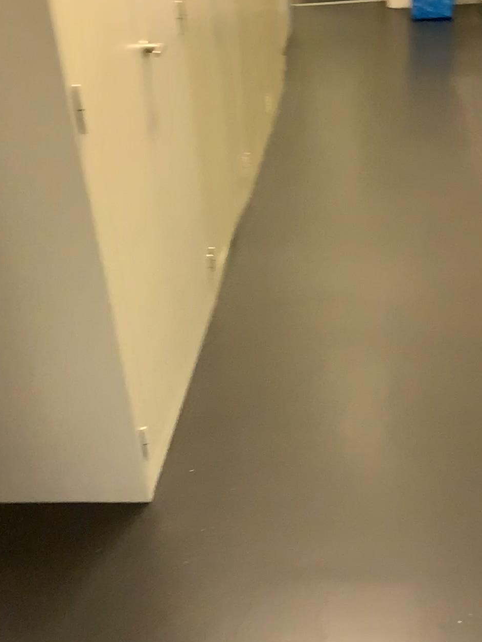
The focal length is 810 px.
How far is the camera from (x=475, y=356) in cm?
241

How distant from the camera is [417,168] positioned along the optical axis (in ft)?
12.7

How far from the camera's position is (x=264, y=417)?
7.39 feet

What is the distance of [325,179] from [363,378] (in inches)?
67.2

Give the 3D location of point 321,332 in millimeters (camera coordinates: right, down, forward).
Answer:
(260, 39, 2611)

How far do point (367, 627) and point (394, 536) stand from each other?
26 cm

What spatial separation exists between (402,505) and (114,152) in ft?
3.41

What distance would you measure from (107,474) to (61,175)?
2.45 ft

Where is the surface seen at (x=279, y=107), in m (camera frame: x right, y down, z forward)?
(0.24, -1.31, 4.96)

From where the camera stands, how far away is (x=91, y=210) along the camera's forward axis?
1645 millimetres

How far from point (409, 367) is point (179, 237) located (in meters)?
0.78

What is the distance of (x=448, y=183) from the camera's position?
145 inches

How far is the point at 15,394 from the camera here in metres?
1.89

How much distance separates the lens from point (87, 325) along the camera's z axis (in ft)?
5.78

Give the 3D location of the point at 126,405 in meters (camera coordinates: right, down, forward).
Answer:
(-0.26, 0.19, 1.87)

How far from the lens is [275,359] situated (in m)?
2.50

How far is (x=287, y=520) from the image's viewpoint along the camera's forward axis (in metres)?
1.89
